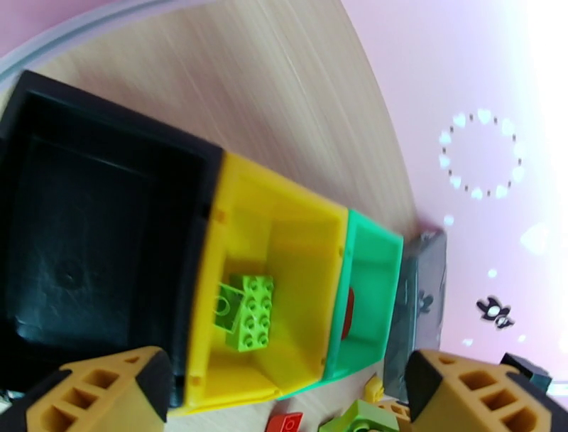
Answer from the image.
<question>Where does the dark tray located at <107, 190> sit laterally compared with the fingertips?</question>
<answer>Left 0.122 m</answer>
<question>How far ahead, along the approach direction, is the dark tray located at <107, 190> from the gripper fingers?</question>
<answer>Approx. 0.105 m</answer>
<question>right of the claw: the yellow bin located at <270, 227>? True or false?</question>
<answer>False</answer>
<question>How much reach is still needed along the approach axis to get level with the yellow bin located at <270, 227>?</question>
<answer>Approx. 0.186 m</answer>
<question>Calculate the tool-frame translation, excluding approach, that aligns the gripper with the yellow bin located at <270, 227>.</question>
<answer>Left 0.016 m and down 0.048 m</answer>
